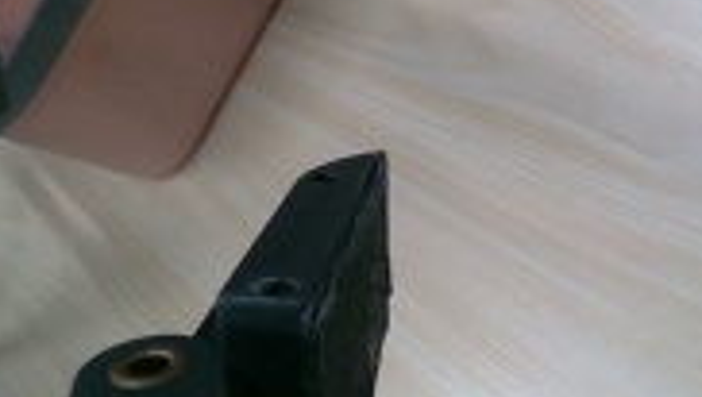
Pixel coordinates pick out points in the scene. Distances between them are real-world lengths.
As the crow flies, point 198,387 to point 534,229 is 19.3 centimetres.
In this image, the depth of point 534,229 is roughly 24.9 centimetres.
Between point 395,105 and point 638,144, the more distant from the lens is point 395,105.
The direct distance between point 638,144 and point 244,67 works out to 19.7 centimetres.
From the lens, point 125,156 is about 36.2 centimetres away.
Between point 244,67 and point 198,387, the lens is nearest to point 198,387.
